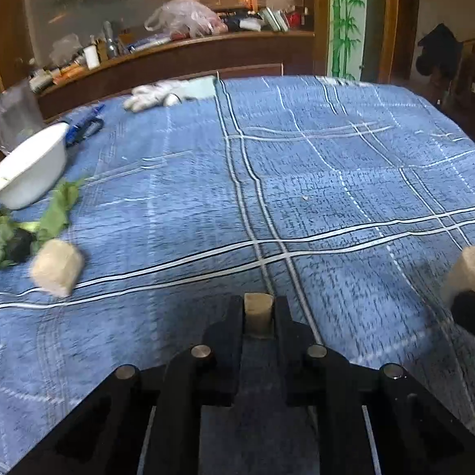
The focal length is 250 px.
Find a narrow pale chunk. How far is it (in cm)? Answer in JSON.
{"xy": [258, 321], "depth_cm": 10.7}
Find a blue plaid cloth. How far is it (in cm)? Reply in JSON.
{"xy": [342, 166], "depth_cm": 20.6}
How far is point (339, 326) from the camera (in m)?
0.119
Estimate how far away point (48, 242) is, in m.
0.125
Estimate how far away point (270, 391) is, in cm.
10.0
